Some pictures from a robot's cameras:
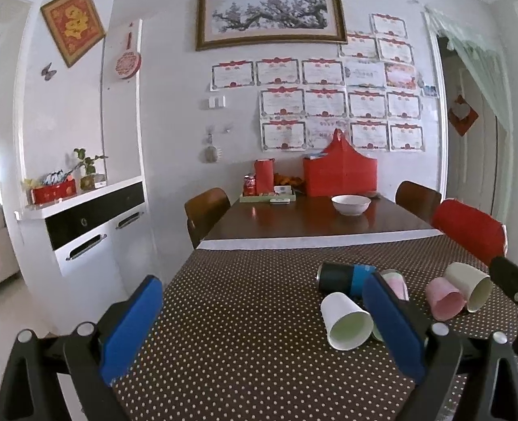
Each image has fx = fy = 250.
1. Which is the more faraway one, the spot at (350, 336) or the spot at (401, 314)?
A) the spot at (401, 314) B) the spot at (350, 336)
B
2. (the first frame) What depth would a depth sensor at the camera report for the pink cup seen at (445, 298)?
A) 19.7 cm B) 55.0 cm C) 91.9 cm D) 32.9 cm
D
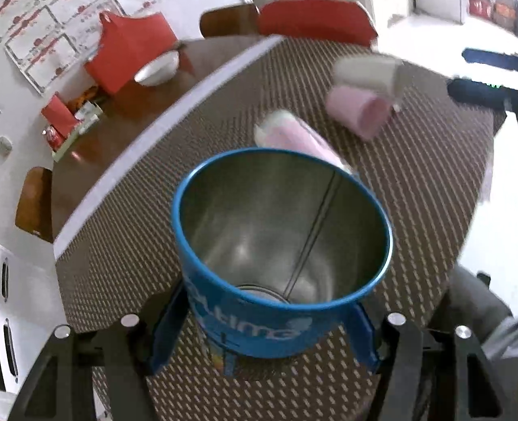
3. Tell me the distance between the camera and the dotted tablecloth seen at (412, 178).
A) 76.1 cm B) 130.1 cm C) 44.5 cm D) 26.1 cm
D
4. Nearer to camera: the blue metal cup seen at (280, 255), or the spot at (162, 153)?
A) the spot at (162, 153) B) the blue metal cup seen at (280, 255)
B
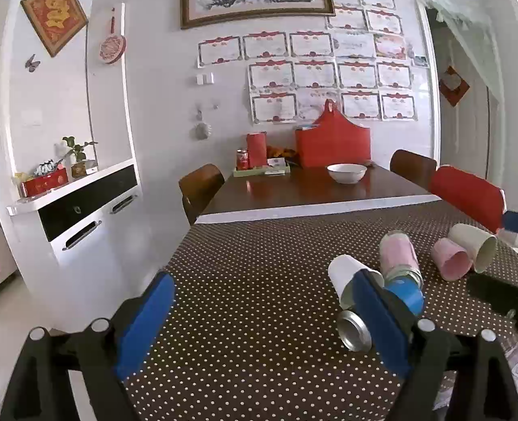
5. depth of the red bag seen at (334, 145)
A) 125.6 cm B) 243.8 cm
A
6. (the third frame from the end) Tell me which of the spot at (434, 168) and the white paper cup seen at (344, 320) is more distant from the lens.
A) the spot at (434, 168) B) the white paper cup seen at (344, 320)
A
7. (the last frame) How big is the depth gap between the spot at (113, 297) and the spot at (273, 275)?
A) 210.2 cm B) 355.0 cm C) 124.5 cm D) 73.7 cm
D
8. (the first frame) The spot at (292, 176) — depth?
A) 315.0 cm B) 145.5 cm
B
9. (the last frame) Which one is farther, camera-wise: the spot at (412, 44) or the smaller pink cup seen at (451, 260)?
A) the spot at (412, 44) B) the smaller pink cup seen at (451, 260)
A
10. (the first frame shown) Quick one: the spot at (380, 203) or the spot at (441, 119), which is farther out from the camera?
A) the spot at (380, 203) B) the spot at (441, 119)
B
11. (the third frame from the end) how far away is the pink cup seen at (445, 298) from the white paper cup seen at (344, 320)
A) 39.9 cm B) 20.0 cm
B
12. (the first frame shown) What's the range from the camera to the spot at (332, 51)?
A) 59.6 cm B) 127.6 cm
B
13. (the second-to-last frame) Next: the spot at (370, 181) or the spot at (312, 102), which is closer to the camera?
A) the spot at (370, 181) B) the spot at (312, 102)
A
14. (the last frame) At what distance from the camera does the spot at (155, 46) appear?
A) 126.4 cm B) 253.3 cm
A
